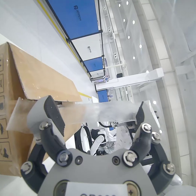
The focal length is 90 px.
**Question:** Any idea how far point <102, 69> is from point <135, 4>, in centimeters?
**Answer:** The distance is about 636.6 cm.

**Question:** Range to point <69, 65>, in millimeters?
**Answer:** Roughly 2783 mm.

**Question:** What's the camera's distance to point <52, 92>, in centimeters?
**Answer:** About 22.5 cm from the camera.

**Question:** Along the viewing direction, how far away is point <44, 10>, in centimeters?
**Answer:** It's 173.5 cm away.

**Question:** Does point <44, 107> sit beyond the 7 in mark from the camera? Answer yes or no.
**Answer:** no

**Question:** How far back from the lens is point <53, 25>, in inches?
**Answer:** Looks like 82.4 in.

